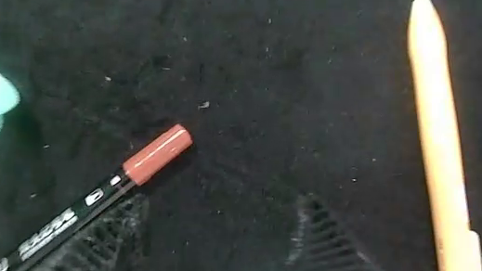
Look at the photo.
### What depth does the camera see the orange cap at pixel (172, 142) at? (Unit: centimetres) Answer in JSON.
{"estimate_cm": 15.3}

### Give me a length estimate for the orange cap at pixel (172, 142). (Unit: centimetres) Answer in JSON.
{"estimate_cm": 2.7}

